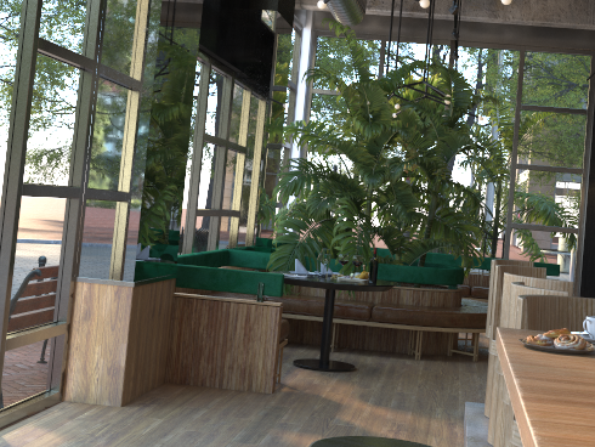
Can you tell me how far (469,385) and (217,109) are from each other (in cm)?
370

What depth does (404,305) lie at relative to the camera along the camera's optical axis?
34.2ft

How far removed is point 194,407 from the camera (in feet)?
23.3

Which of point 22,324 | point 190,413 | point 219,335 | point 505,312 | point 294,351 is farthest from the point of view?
point 294,351

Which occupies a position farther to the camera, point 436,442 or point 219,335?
point 219,335

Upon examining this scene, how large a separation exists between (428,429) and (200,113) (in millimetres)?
4099

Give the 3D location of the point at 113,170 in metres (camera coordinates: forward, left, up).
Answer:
(6.93, 1.17, 0.34)

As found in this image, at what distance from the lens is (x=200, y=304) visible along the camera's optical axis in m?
7.88

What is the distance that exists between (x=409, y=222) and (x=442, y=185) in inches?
35.3

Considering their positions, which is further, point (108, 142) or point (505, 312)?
point (108, 142)

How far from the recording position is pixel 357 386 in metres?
8.39

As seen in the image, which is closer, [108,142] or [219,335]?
[108,142]

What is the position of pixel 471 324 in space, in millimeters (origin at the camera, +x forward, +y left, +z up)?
(10221, -1653, -955)

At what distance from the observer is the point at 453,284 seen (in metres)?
10.7

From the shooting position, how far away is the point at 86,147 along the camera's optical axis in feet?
22.7

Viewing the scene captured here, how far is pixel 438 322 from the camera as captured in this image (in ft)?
33.1

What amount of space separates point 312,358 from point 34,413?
3408 mm

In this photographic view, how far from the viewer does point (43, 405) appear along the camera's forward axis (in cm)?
667

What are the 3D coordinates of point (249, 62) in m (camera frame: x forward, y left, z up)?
(10.85, 0.49, 1.63)

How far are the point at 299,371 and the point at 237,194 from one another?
8.30 ft

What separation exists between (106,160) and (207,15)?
2707 millimetres

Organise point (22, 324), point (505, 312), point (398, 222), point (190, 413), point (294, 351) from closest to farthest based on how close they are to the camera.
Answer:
point (505, 312) < point (22, 324) < point (190, 413) < point (294, 351) < point (398, 222)

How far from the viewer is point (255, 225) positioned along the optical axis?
10.9 m
